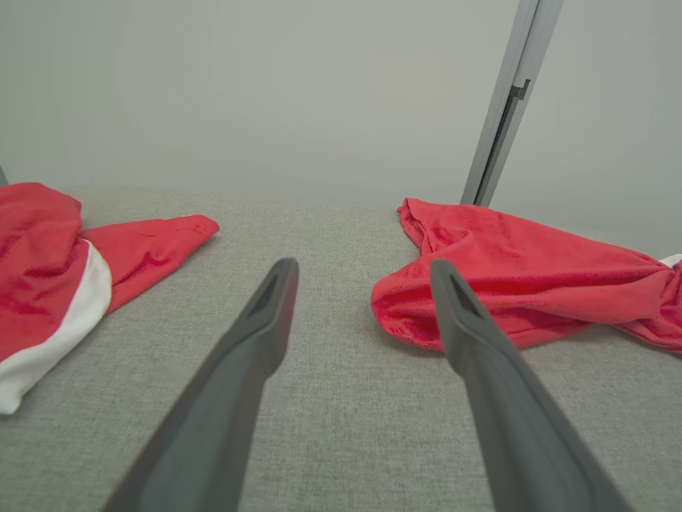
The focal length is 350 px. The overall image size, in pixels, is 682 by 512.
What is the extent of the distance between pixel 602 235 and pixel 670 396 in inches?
10.75

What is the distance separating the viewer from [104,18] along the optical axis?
58.0cm

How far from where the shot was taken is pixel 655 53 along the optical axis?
1.712 ft

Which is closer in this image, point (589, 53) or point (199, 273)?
point (199, 273)

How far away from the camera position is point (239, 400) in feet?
0.223

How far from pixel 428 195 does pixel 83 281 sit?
60.3cm

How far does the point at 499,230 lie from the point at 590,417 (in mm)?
199

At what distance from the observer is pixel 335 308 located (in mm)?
251

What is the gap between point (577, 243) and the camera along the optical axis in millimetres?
305

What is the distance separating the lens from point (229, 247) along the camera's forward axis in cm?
30.9

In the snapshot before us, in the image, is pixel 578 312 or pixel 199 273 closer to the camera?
pixel 578 312

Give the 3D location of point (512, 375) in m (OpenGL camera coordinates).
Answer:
(0.033, -0.023, -0.065)

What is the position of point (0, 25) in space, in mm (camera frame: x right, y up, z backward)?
(-588, 396, -596)

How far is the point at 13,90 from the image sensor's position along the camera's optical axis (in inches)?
25.93

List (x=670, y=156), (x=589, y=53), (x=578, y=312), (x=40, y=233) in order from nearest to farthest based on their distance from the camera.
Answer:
(x=578, y=312) → (x=40, y=233) → (x=589, y=53) → (x=670, y=156)

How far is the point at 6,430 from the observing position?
6.77 inches

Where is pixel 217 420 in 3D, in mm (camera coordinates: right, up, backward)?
(-22, -29, -64)

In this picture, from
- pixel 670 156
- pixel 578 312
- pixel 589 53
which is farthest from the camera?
pixel 670 156

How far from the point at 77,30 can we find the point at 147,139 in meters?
0.200

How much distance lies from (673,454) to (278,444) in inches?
8.55

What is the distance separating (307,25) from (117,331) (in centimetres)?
54.8

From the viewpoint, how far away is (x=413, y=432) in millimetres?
181

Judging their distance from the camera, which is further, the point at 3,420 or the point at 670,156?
the point at 670,156
